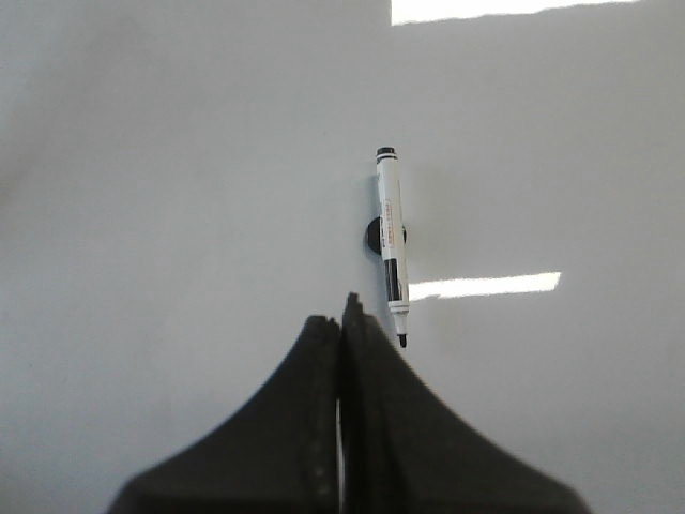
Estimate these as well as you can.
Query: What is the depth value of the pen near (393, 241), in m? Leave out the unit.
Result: 0.356
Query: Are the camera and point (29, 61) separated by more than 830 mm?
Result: No
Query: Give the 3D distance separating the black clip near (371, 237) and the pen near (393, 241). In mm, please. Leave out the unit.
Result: 27
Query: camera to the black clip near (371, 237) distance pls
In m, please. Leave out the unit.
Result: 0.379
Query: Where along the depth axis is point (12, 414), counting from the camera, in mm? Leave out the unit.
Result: 361
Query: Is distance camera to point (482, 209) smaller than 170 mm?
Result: No
